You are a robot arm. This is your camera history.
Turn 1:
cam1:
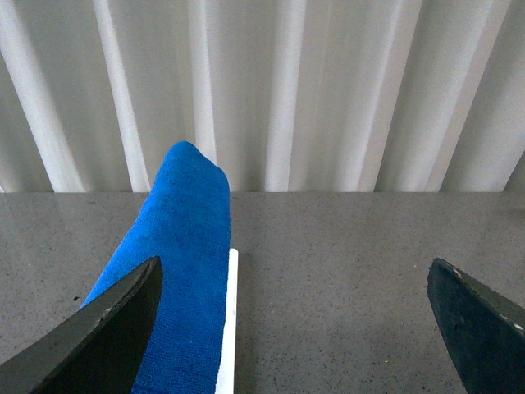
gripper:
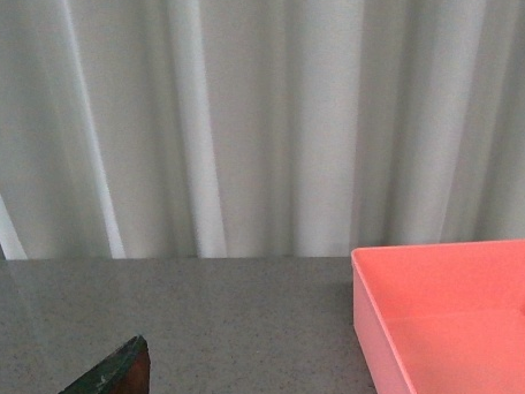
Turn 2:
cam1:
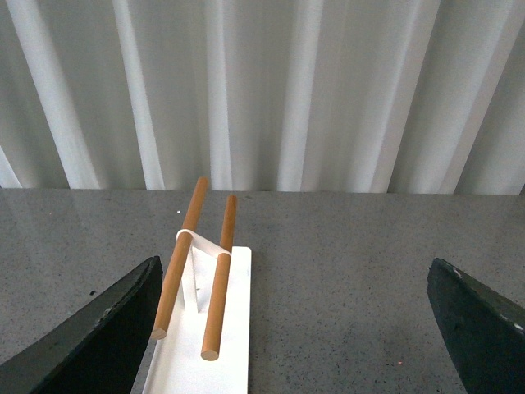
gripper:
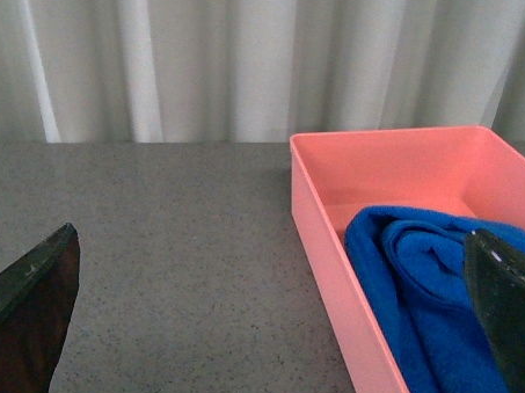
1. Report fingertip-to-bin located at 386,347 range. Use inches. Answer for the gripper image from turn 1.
about 12.8in
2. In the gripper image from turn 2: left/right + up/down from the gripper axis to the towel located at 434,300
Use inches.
right: 6.6in, down: 9.5in
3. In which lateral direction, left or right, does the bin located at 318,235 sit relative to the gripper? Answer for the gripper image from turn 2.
right
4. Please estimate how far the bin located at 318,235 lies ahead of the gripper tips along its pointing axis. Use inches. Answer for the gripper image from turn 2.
about 9.9in
